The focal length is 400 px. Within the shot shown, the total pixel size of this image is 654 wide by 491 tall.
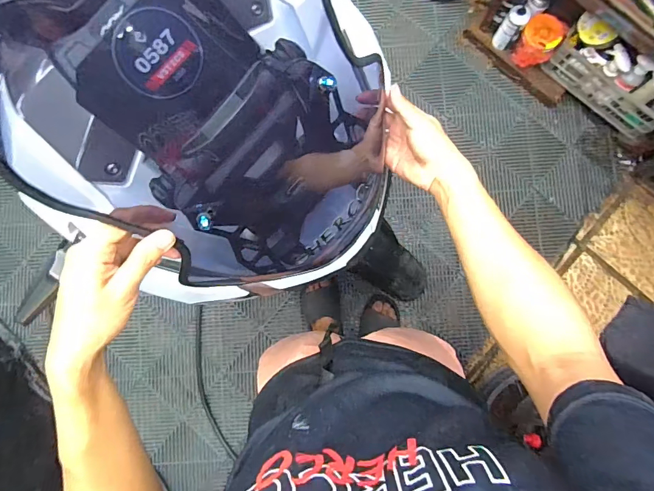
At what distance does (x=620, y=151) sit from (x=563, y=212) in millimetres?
283

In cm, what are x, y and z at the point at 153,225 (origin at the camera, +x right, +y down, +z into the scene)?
(-15.3, -1.8, 35.4)

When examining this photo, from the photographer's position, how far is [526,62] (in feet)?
4.227

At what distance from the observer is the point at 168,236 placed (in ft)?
1.137

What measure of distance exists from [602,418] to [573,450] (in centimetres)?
3.1

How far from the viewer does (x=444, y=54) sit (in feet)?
4.644

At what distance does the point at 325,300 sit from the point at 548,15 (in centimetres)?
115.5

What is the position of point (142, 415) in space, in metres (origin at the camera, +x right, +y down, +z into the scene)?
(-0.612, 0.558, 1.373)

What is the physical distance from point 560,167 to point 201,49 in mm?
1363

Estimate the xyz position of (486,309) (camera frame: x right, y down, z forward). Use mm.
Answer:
(167, 66, 432)

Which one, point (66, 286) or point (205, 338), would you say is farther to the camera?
point (205, 338)

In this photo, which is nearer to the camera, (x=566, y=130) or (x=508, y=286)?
(x=508, y=286)

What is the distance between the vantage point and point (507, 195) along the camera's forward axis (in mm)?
1402

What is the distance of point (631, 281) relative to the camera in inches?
53.50

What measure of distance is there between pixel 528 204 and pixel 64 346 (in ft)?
4.637

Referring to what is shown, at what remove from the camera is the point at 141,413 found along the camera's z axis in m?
1.374

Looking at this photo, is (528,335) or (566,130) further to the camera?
(566,130)

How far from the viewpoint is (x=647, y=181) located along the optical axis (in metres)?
1.344

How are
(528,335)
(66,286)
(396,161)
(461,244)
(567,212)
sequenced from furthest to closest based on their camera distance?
(567,212) > (396,161) > (461,244) > (528,335) > (66,286)

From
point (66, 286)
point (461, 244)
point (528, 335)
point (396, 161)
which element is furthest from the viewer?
point (396, 161)

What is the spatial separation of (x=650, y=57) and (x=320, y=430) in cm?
137.3

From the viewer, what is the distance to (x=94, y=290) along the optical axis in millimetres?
320

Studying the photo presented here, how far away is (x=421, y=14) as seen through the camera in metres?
1.415
